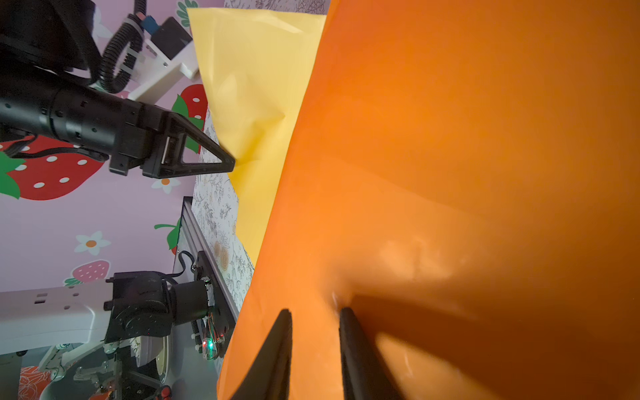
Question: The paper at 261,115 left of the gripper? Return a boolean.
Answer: True

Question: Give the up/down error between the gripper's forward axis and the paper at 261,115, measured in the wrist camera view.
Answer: Up 56 millimeters.

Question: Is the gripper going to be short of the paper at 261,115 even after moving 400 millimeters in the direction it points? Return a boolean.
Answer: False

